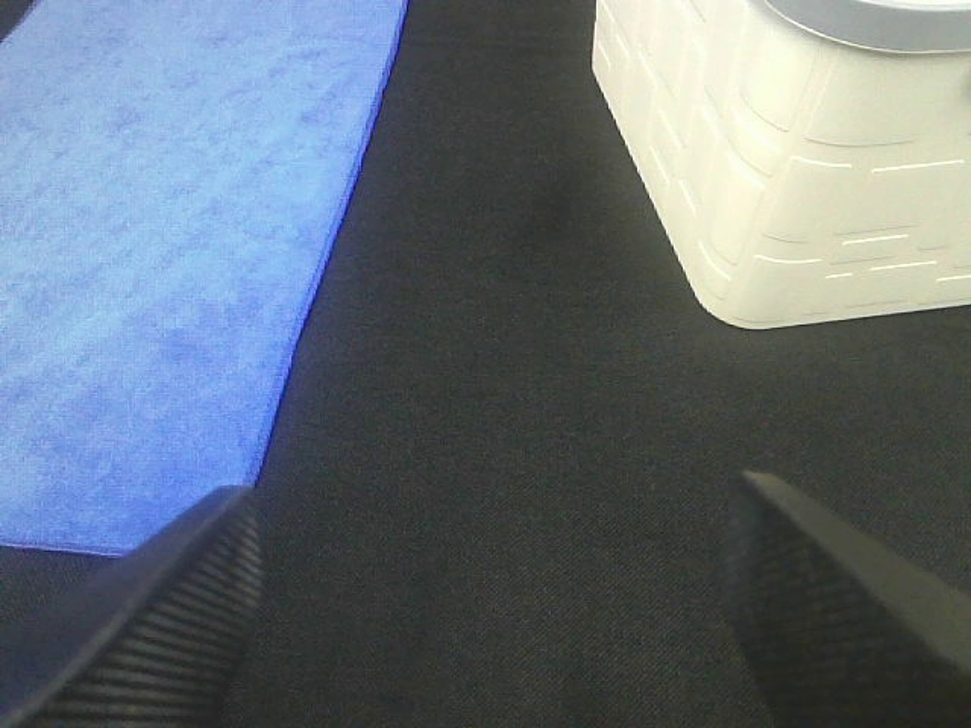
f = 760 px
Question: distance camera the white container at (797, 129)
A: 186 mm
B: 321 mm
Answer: B

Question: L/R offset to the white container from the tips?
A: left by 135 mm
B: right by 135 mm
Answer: B

